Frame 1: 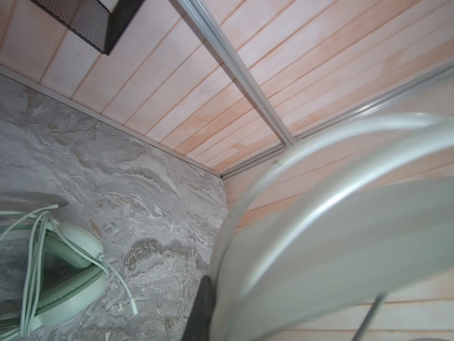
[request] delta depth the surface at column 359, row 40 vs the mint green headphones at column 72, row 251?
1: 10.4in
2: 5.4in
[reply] 1: 10.4in
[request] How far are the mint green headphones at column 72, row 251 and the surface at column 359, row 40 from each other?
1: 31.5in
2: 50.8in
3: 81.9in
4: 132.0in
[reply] 1: 31.5in
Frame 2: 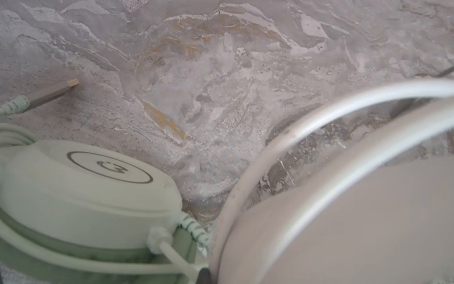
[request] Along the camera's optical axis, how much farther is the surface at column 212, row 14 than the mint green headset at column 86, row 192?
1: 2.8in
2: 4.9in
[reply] 2: 4.9in
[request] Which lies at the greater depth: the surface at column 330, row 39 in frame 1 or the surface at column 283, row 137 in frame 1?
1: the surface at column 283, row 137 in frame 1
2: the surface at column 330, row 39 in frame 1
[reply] 1: the surface at column 283, row 137 in frame 1
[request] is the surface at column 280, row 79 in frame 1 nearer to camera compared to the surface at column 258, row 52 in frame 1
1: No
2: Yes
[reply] 1: No
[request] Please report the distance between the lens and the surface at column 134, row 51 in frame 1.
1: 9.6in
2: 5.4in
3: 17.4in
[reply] 3: 17.4in
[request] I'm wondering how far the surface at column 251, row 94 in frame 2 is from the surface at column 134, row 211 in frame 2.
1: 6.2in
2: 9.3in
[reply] 1: 6.2in
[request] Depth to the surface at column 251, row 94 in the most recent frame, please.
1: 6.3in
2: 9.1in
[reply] 2: 9.1in
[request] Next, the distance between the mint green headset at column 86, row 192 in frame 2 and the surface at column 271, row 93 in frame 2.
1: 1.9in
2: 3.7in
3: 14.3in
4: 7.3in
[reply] 4: 7.3in
